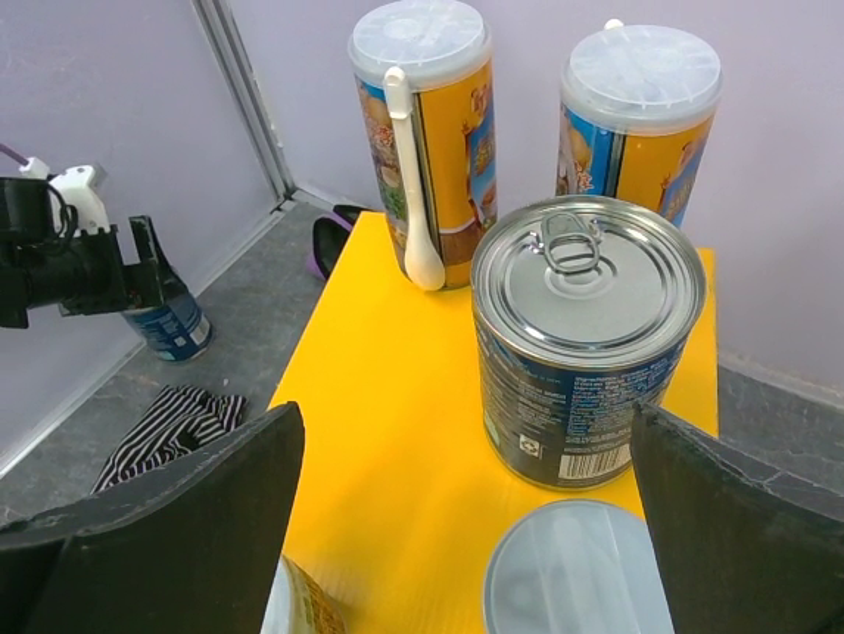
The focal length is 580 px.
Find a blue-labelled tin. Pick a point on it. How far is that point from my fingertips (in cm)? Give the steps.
Where the fingertips would meet: at (464, 420), depth ≈ 14.9 cm
Blue-labelled tin: at (586, 347), depth ≈ 19.8 cm
Forward = object depth - fingertip depth = 19.8 - 14.9 = 4.9 cm
Right of the fingertips ≈ 4.2 cm
Down from the fingertips ≈ -2.0 cm
Total distance = sqrt(forward^2 + right^2 + down^2) = sqrt(4.9^2 + 4.2^2 + (-2.0)^2) = 6.8 cm
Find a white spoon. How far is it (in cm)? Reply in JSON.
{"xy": [423, 263], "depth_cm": 32.5}
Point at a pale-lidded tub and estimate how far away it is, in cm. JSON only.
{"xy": [579, 597], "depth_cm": 18.7}
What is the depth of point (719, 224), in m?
0.590
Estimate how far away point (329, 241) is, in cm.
77.7
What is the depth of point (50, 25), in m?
0.627
